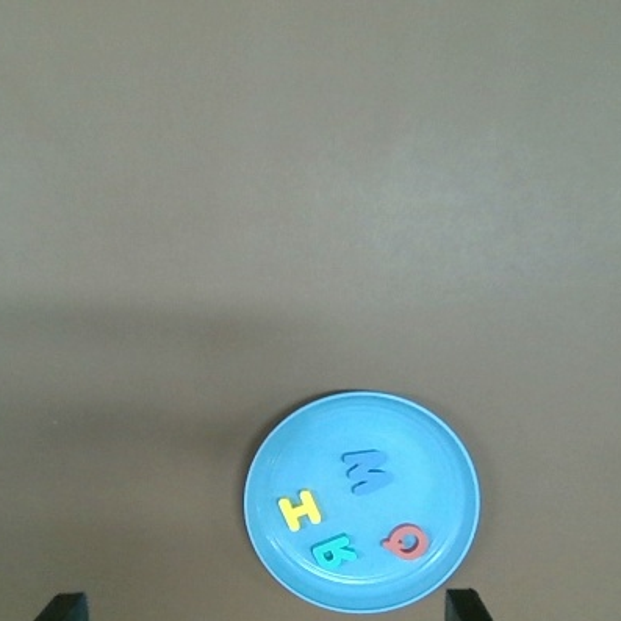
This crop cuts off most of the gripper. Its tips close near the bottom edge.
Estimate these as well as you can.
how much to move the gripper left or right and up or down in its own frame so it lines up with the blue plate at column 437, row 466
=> right by 124 millimeters, down by 57 millimeters
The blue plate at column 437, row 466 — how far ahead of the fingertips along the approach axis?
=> approx. 347 millimeters
